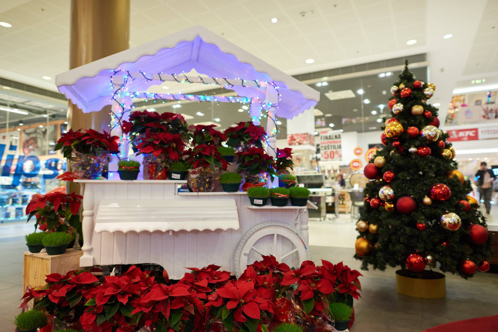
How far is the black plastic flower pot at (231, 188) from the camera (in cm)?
222.1
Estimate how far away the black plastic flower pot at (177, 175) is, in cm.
219.5
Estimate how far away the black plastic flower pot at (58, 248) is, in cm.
228.5
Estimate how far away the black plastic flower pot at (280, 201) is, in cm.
215.0
